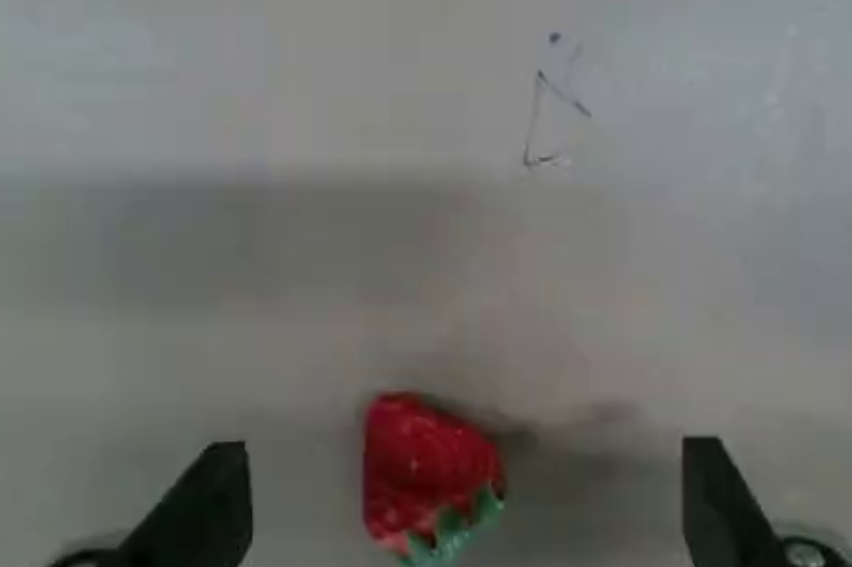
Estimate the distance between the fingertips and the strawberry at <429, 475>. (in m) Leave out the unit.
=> 0.011
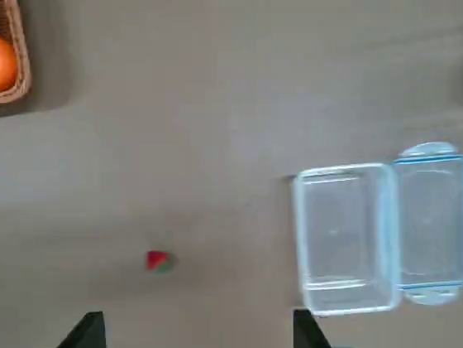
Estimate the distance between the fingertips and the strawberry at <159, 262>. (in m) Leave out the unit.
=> 0.341
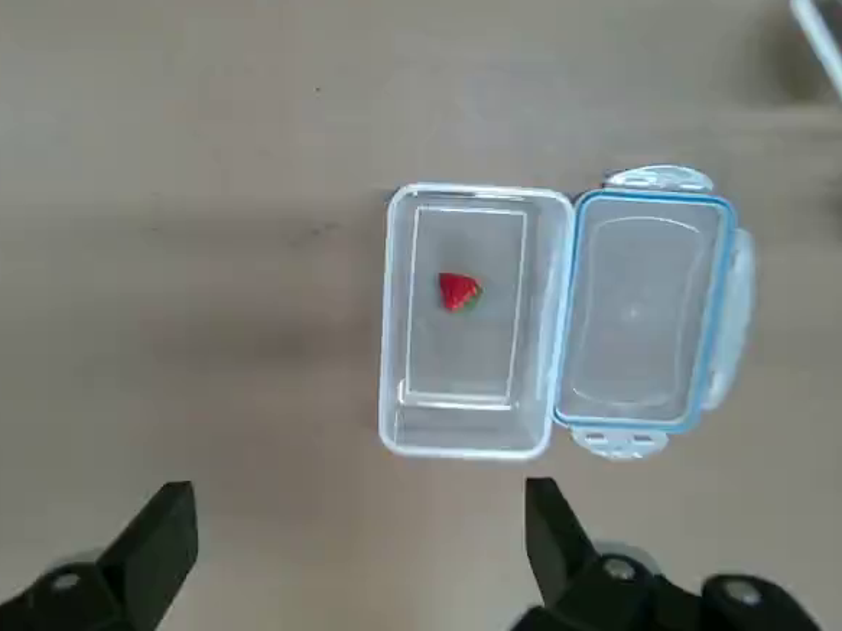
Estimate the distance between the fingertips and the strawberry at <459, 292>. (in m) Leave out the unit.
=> 0.316
